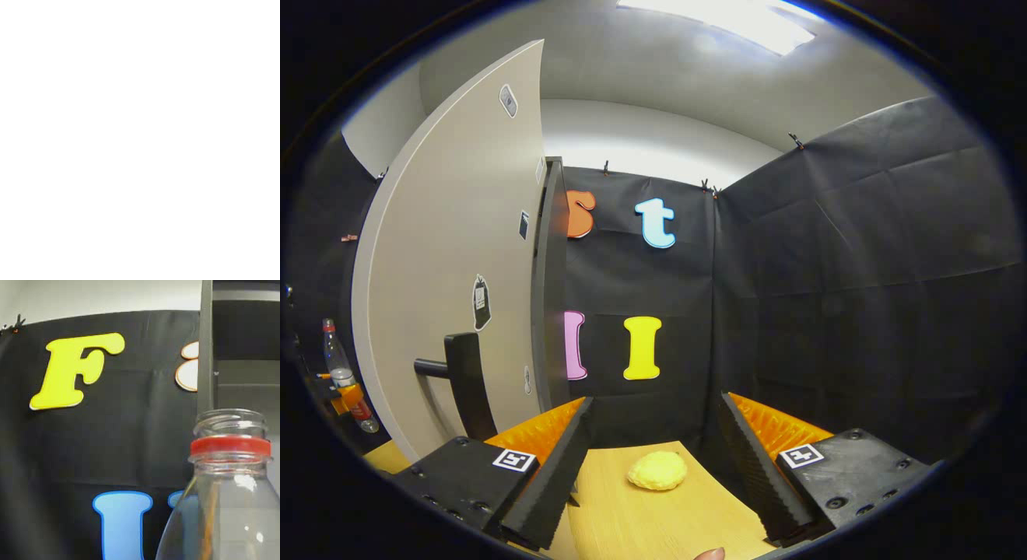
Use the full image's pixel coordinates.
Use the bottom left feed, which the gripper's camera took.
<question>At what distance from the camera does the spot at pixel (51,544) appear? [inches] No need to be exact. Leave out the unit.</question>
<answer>28</answer>
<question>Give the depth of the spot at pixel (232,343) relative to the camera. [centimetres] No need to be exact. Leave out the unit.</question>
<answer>59</answer>
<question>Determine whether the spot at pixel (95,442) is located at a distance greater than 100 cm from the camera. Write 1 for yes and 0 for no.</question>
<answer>0</answer>
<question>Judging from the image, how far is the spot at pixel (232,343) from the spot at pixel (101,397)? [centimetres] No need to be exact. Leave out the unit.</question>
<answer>43</answer>
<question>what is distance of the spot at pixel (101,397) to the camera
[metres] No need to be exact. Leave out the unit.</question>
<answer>0.90</answer>
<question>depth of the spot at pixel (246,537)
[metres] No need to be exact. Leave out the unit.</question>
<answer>0.09</answer>
